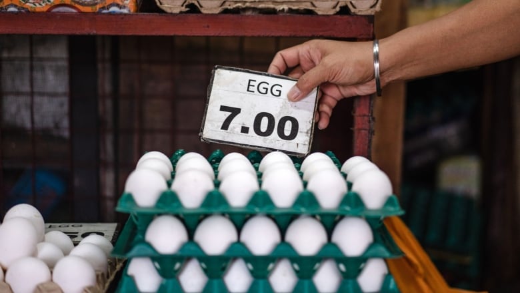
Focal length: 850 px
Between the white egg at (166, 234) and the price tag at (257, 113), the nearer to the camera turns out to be the white egg.
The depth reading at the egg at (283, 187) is 83.2cm.
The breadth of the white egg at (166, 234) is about 4.0cm.
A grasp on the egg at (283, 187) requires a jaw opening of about 3.7cm.
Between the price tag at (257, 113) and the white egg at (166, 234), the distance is 23.6cm.
